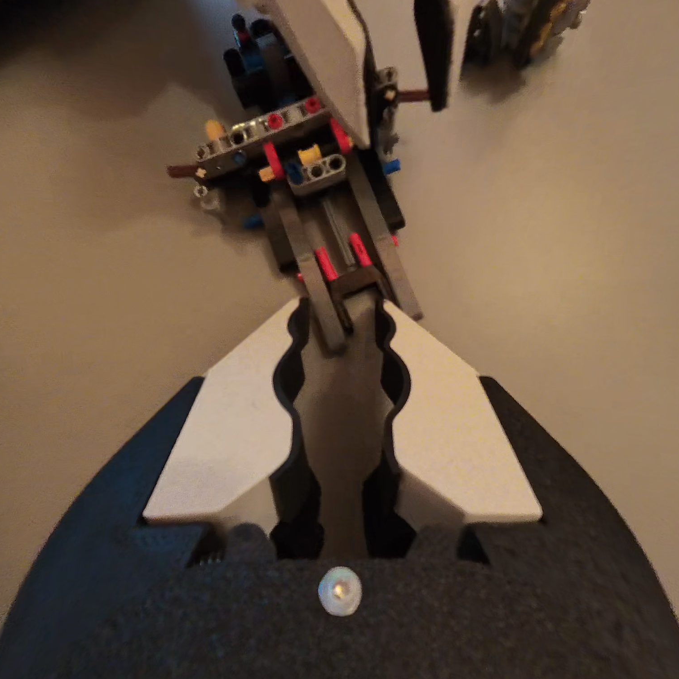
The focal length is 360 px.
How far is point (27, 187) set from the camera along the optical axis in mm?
174

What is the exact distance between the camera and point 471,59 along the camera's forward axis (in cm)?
17.4

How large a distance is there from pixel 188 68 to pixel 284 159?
0.267 feet

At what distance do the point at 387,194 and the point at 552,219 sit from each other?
0.076m

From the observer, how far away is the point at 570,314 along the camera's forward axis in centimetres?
15.4

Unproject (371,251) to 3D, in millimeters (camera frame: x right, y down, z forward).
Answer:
(15, -39, 161)

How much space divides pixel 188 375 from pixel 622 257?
7.74 inches

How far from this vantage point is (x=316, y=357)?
15.6 centimetres

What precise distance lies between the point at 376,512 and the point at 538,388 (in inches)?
3.33

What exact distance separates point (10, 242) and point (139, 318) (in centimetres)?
7.2

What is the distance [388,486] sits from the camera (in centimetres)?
7.4

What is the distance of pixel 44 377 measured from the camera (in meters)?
0.159

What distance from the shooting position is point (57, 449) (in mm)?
154

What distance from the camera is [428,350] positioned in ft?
0.339

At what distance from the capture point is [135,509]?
2.54 inches

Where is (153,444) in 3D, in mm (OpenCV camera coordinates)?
(-39, 22, 77)

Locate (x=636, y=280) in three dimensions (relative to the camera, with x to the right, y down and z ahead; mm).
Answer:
(130, -26, 155)

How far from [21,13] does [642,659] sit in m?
0.322
